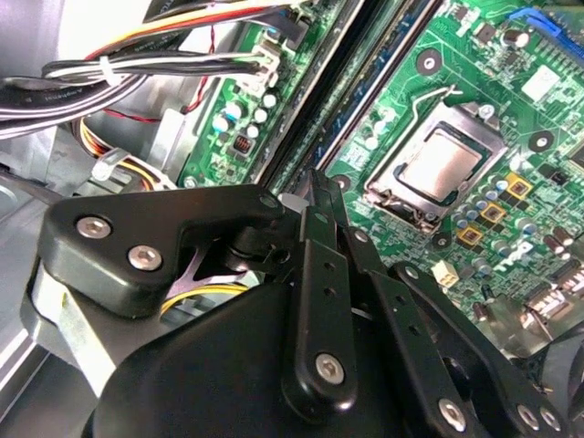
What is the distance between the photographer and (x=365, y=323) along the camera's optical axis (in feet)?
0.306

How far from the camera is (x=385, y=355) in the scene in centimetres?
8.3

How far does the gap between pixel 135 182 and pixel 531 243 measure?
0.232 metres

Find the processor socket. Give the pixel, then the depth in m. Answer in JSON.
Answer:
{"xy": [438, 169], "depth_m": 0.190}

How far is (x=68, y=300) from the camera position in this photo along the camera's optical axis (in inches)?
2.83

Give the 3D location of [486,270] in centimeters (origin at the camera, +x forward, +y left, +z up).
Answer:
(22.1, -12.0, -3.4)

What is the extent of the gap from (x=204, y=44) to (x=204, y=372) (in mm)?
162

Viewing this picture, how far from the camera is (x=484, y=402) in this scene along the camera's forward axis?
0.088 meters

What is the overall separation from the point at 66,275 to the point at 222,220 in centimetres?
4.0

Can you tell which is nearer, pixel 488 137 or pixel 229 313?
pixel 229 313

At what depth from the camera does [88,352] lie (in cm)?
6.9

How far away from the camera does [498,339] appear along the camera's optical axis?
23.2 cm

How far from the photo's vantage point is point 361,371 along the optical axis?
0.254ft

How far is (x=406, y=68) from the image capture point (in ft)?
0.556

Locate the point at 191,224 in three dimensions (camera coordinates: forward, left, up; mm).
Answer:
(92, 25, -2)

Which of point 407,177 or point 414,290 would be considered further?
point 407,177

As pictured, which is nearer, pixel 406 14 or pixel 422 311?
pixel 422 311

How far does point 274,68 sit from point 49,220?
0.364 ft
